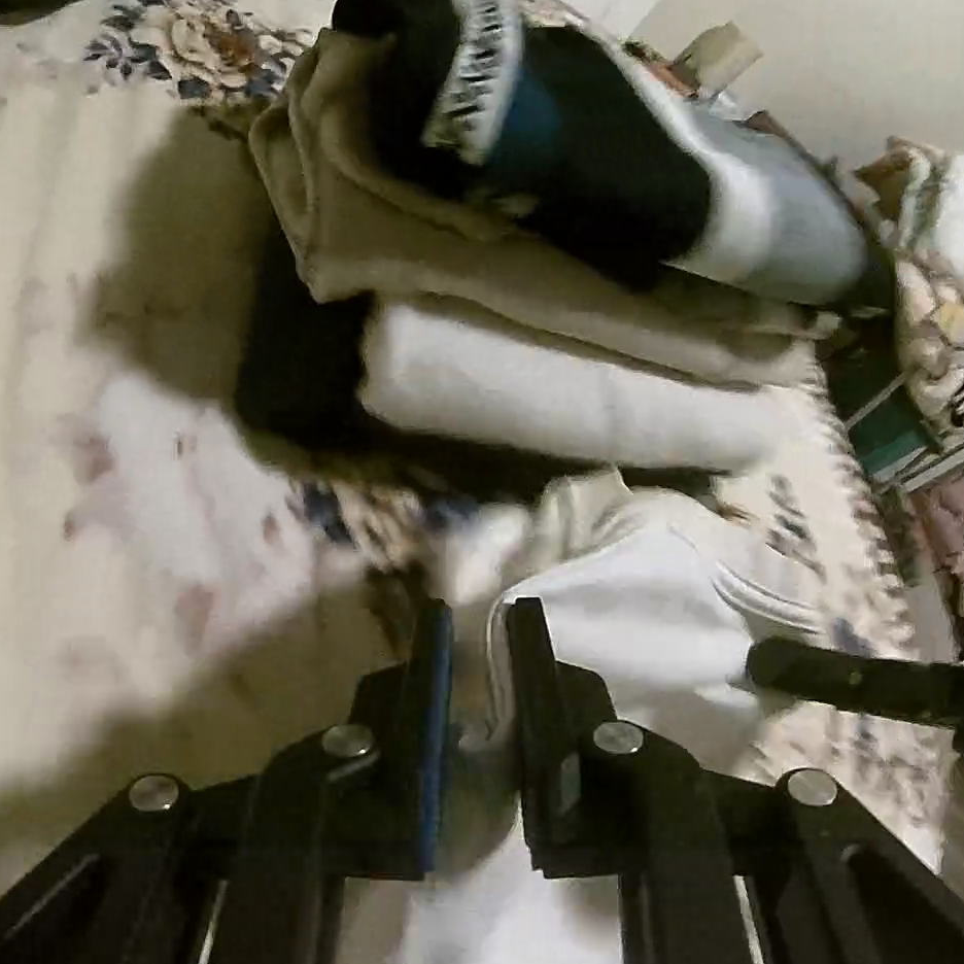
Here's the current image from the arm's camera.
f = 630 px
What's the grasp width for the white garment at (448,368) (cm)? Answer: 4.8 cm
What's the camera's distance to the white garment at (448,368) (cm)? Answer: 22.1 cm
